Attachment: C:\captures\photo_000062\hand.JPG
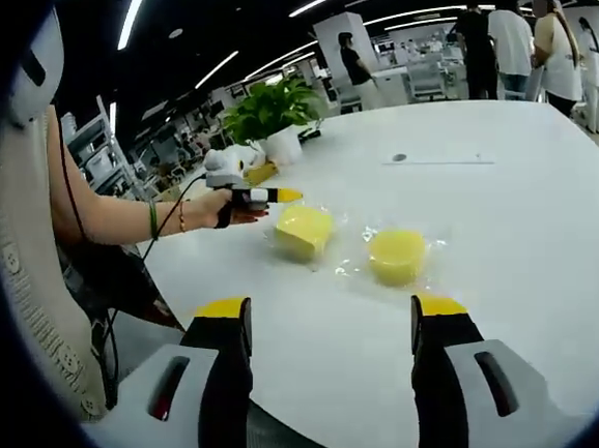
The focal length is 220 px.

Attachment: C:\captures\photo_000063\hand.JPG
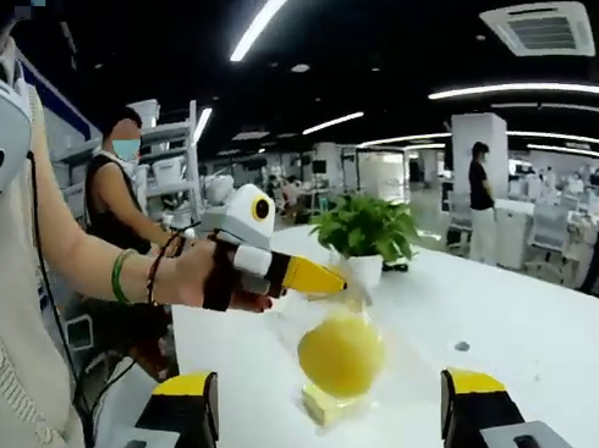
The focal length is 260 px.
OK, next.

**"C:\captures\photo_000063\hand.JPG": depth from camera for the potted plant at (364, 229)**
Estimated at 32.3 in.

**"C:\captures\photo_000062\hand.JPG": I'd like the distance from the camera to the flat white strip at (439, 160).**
Depth: 19.1 in.

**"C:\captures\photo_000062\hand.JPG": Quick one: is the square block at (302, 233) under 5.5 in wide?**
yes

